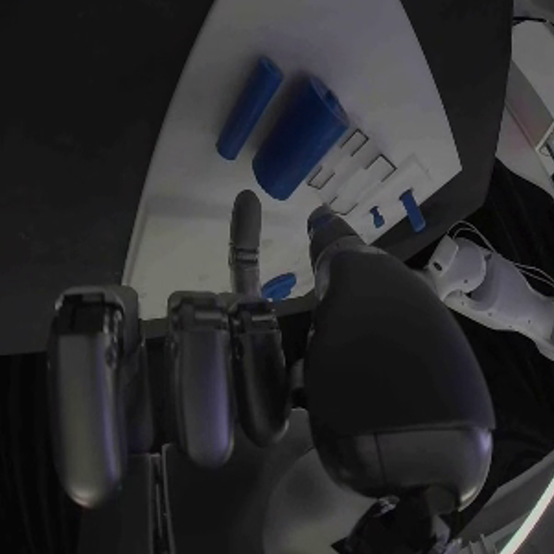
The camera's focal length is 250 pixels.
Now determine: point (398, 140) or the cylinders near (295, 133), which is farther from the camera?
point (398, 140)
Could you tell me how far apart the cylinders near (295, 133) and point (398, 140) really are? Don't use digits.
fourteen centimetres
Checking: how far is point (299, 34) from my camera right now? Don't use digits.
ten centimetres
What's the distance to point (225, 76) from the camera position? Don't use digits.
eleven centimetres
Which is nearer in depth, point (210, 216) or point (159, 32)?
point (159, 32)
